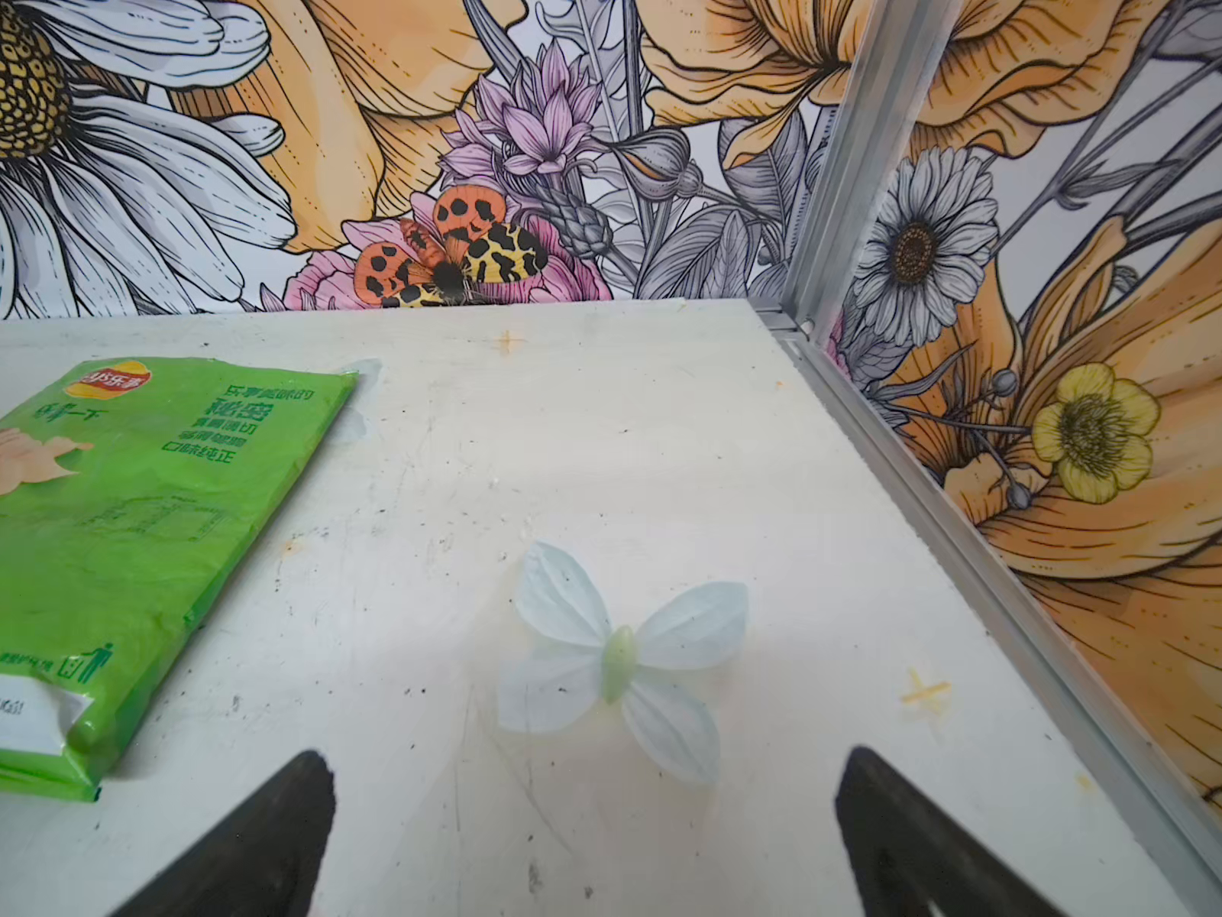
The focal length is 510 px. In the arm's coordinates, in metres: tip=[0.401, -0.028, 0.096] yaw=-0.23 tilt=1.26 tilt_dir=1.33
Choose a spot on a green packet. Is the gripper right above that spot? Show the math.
Green packet: at (50, 558)
Going straight down, the gripper lands at: (567, 886)
Offset right in the picture ≈ -0.207 m
Offset up in the picture ≈ 0.096 m
Picture right, in the arm's axes = (cos(yaw), sin(yaw)) = (cos(-0.23), sin(-0.23)) = (0.974, -0.228)
Picture up, in the arm's axes = (-sin(yaw), cos(yaw)) = (0.228, 0.974)
Move = offset right × picture right + offset up × picture up = -0.207 × (0.974, -0.228) + 0.096 × (0.228, 0.974) = (-0.180, 0.141) m
New position = tip + move = (0.401, -0.028) + (-0.180, 0.141) = (0.221, 0.113) m
Distance to move = √((-0.180)² + 0.141²) = 0.229 m
Lined up (within 0.02 m)? 0.229 ≥ 0.02, so no
